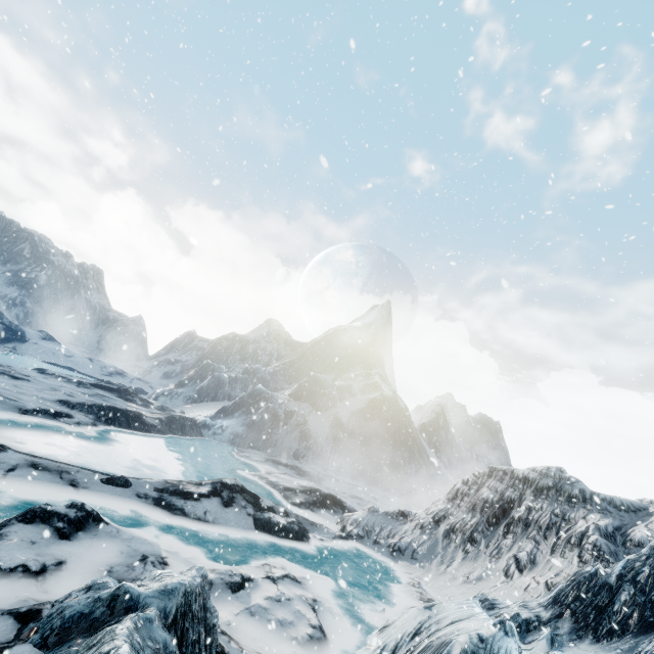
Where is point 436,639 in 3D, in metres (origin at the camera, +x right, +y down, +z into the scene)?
(1.89, 5.37, 5.62)

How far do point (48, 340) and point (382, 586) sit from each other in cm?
6979

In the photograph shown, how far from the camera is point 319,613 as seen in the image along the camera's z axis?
6.79 meters

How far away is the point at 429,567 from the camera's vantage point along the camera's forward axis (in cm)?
1174

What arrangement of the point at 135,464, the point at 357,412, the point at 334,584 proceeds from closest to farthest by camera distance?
1. the point at 334,584
2. the point at 135,464
3. the point at 357,412

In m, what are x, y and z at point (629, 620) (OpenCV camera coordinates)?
(6.33, 6.14, 6.83)

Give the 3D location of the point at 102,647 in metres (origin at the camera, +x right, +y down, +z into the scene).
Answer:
(-2.04, 2.92, 2.98)

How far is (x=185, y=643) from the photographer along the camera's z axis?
12.8 ft

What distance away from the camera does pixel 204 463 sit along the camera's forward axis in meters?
19.1

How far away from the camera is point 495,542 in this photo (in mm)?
12125

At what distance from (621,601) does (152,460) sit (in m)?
17.1

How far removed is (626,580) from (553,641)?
7.90ft

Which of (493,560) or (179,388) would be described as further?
(179,388)

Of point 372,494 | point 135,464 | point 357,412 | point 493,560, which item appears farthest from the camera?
point 357,412

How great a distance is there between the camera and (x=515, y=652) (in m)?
5.14

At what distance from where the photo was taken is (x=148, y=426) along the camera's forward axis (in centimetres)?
2108

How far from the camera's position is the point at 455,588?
10.7m

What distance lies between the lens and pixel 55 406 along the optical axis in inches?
720

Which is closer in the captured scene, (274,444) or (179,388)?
(274,444)

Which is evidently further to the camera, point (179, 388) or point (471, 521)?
point (179, 388)

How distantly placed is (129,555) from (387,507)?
2064 cm

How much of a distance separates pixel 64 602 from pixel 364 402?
3910cm

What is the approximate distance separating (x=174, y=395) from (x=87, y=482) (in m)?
33.9
